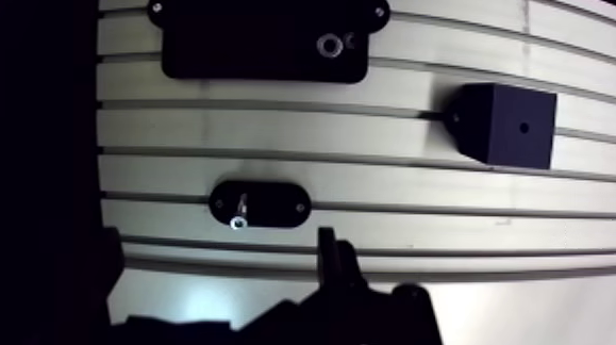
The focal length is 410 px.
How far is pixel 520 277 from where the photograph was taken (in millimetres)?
438

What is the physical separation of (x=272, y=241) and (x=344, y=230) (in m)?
0.076

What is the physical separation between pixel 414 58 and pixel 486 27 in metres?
0.096

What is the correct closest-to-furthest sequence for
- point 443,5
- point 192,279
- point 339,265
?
point 339,265, point 443,5, point 192,279

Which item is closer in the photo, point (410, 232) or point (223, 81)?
point (223, 81)

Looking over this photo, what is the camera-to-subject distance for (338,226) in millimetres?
428

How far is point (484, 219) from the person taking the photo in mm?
429

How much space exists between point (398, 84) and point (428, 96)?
3.4cm

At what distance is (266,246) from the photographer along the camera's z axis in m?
0.432

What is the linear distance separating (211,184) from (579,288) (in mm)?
485

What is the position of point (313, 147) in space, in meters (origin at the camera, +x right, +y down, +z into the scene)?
(0.005, -0.025, 0.410)

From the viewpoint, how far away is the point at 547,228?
433 millimetres

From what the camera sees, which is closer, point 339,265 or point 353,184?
point 339,265

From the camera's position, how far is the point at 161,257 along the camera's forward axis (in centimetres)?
42.9

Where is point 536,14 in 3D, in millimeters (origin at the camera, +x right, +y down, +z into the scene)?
(261, -182, 386)

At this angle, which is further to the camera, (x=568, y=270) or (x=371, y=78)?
(x=568, y=270)

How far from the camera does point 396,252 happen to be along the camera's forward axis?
17.26 inches

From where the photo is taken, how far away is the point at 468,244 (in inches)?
17.06

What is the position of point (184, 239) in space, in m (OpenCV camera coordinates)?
(-0.134, 0.072, 0.425)

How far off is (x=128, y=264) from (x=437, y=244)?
13.72 inches

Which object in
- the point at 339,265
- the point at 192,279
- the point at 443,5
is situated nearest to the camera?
the point at 339,265

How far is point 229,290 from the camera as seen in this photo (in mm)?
424

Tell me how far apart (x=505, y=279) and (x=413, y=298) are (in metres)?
0.393
